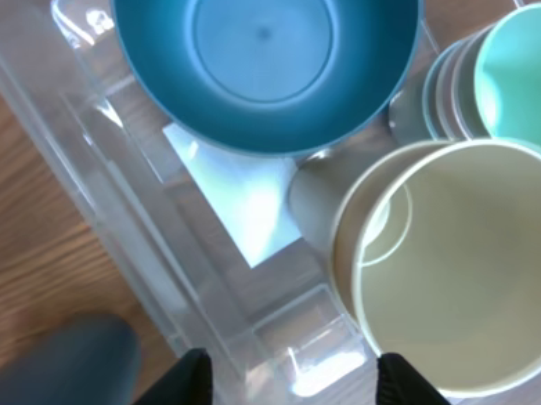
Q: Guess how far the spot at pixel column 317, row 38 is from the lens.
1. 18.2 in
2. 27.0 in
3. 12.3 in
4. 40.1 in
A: 3.
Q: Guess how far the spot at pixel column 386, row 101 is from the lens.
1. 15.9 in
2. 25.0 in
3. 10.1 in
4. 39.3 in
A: 3.
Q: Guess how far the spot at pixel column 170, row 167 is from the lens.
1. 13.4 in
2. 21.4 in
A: 1.
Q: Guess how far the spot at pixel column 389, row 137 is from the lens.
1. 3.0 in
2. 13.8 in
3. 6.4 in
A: 2.
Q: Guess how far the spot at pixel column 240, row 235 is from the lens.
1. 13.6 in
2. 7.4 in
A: 1.
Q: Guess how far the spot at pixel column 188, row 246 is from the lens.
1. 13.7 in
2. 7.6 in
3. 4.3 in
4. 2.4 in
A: 1.
